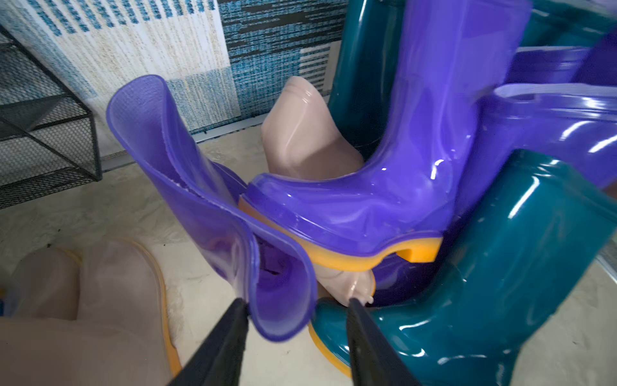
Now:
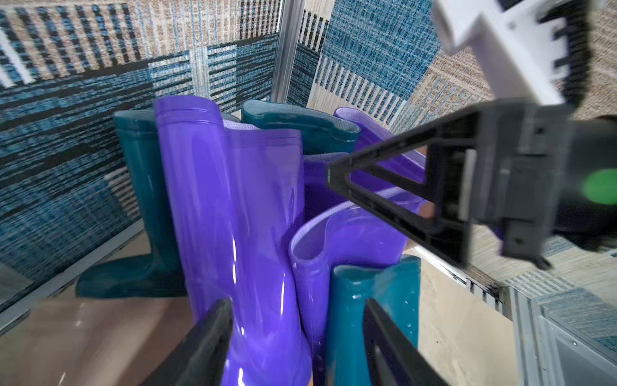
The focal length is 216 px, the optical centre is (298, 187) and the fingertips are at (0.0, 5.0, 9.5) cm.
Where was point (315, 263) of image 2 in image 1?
[524, 105]
